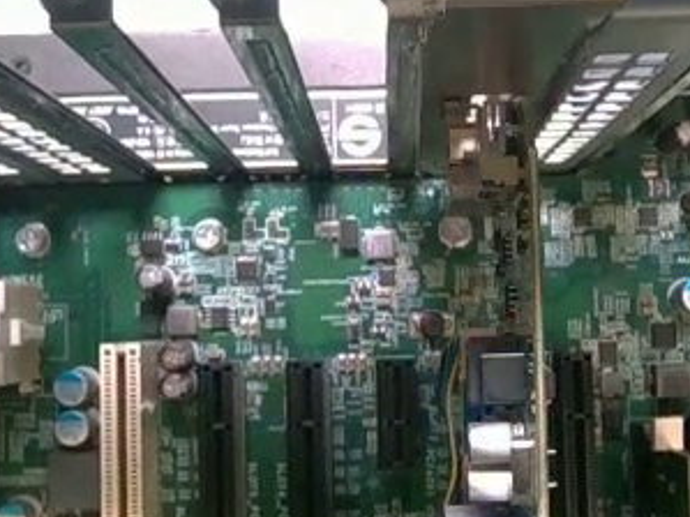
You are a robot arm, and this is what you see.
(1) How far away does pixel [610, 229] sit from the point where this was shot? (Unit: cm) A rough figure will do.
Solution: 22 cm, roughly.
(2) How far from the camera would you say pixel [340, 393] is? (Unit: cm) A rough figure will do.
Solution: It's roughly 22 cm from the lens.
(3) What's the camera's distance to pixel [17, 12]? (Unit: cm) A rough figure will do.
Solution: I'd say 12 cm.
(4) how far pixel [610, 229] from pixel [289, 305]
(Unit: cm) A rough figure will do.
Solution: Best guess: 8 cm.
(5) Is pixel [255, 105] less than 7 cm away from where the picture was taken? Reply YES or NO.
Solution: NO
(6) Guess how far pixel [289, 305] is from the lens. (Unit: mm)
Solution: The depth is 219 mm.
